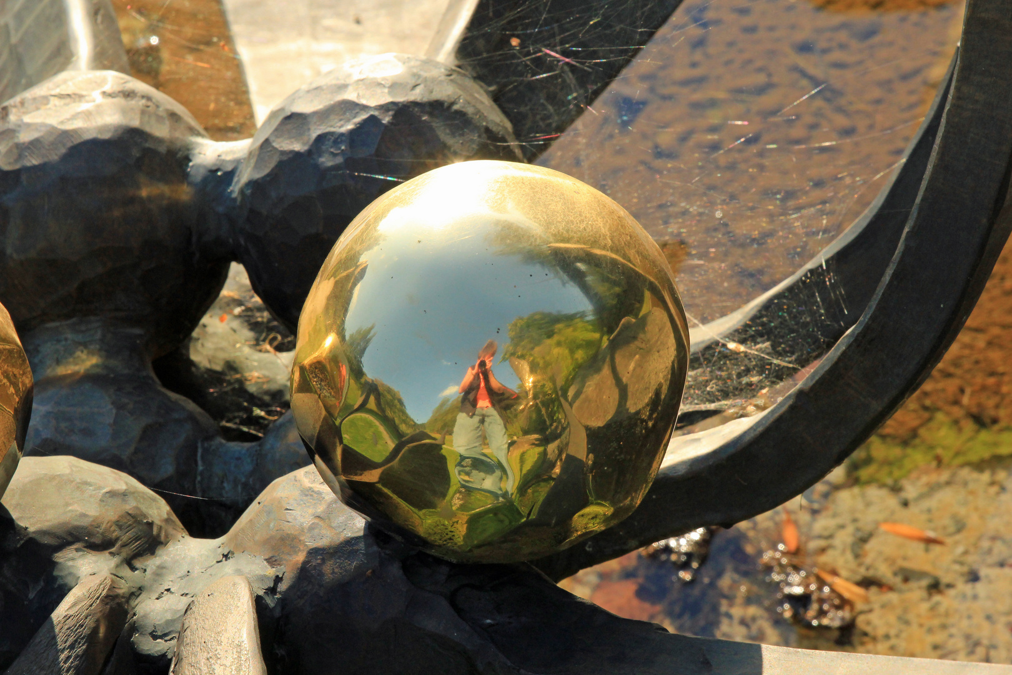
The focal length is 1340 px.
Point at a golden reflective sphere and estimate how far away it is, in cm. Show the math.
Position in the image: (492, 361)
Opposite edges: (407, 537), (577, 182)
Apparent span = √((577 - 407)² + (537 - 182)²) = 394 px
True span ≈ 9.8 cm
Depth = focal length · true span / apparent span = 1340 · 9.8 / 394 = 33.3 cm
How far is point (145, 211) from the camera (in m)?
0.479
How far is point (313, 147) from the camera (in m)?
0.457
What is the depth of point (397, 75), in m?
0.467
